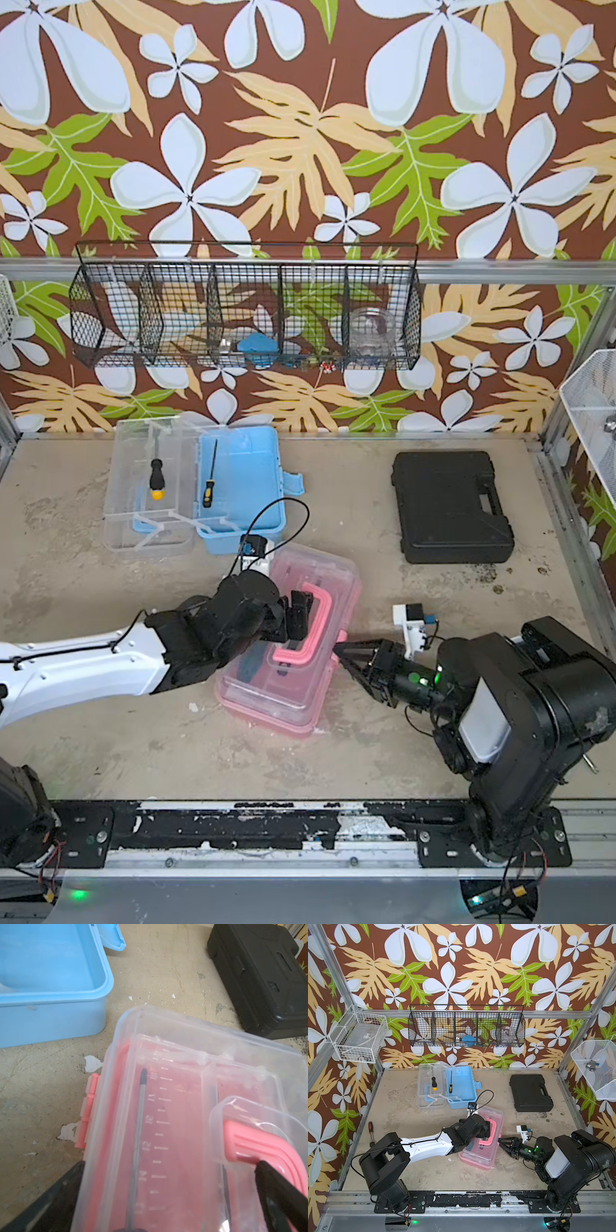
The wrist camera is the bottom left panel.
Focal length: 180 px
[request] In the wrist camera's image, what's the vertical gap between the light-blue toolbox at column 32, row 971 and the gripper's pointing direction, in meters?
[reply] up 0.09 m
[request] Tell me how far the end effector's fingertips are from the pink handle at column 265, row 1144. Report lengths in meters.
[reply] 0.06 m
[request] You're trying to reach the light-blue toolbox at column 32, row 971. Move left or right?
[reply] left
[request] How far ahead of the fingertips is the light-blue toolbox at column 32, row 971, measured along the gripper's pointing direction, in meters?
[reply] 0.19 m
